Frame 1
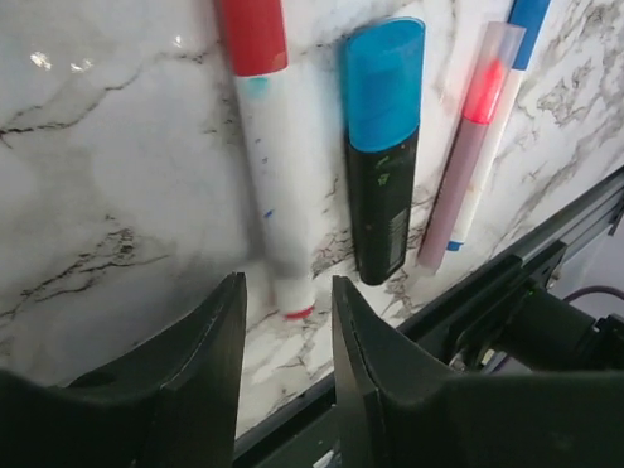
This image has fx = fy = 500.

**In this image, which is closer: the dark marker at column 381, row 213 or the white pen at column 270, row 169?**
The white pen

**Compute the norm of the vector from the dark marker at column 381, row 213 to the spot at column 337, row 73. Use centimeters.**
About 5.3 cm

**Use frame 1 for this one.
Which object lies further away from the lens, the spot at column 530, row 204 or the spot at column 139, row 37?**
The spot at column 530, row 204

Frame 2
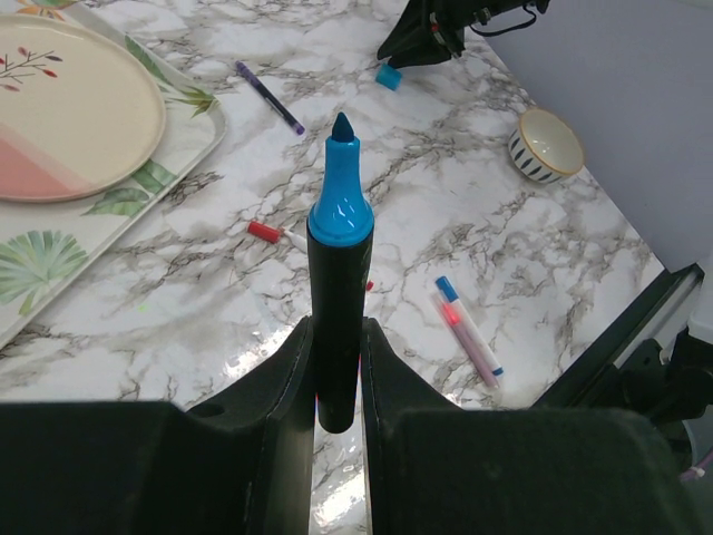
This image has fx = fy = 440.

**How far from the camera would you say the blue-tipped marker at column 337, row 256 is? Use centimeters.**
About 10.4 cm

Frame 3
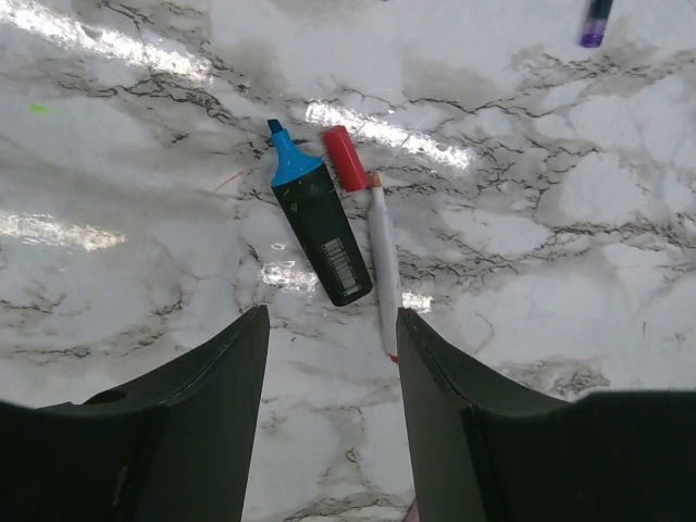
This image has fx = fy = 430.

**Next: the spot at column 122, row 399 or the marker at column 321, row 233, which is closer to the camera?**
The spot at column 122, row 399

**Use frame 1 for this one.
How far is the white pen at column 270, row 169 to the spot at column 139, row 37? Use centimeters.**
About 4.8 cm

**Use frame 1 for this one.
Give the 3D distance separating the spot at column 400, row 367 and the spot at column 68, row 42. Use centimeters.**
About 8.2 cm

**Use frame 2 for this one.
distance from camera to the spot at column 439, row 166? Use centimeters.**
About 57.5 cm

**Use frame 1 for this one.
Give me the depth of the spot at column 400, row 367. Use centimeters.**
About 8.0 cm

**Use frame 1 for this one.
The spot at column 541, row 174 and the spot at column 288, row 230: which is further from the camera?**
The spot at column 541, row 174

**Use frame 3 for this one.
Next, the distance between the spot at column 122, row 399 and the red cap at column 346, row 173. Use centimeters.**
About 15.6 cm

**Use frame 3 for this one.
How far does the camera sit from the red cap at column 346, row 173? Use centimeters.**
About 20.8 cm

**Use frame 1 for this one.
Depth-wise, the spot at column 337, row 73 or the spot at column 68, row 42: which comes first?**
The spot at column 68, row 42

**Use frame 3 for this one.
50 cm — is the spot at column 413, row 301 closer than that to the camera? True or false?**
True

